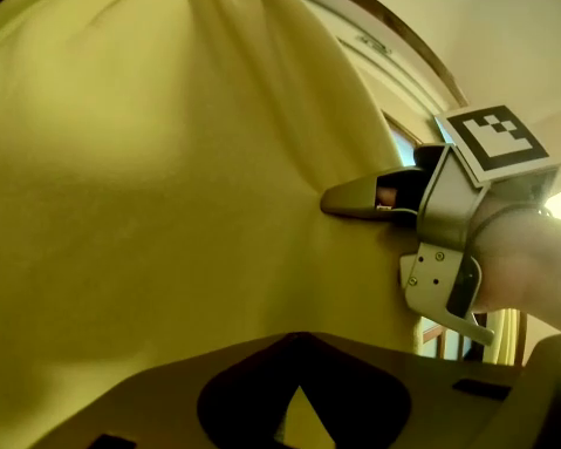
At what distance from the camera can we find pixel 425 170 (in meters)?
0.093

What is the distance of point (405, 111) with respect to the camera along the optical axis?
75.9 centimetres

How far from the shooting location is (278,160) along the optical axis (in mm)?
152

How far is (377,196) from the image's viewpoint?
0.121 metres

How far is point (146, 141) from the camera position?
13.3cm
